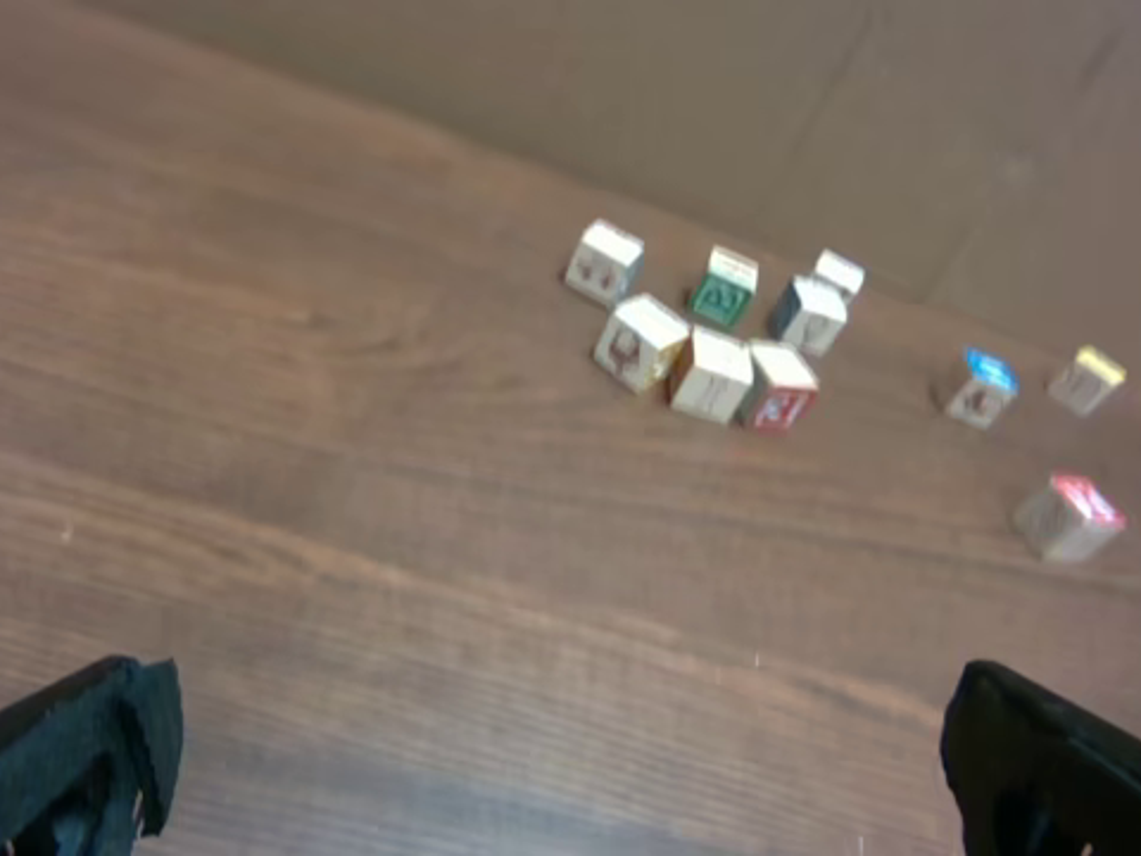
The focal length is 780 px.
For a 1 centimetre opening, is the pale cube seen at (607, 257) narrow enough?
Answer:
No.
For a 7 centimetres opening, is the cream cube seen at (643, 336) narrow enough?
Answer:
Yes.
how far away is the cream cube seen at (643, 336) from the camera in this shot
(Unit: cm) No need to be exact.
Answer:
Approx. 36 centimetres.
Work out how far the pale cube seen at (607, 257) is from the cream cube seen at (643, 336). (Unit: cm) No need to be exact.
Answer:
Approx. 7 centimetres.
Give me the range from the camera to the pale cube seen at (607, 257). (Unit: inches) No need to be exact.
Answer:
Approx. 16 inches.
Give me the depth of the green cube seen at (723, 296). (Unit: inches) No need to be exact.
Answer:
Approx. 17 inches.
